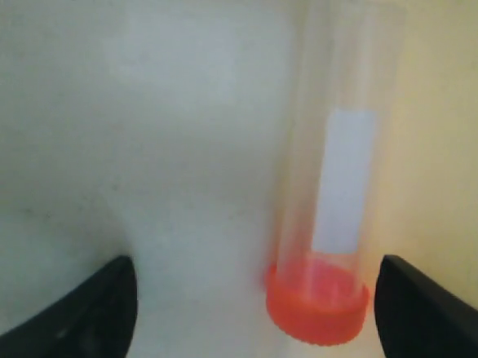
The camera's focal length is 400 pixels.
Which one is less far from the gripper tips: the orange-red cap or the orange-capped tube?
the orange-red cap
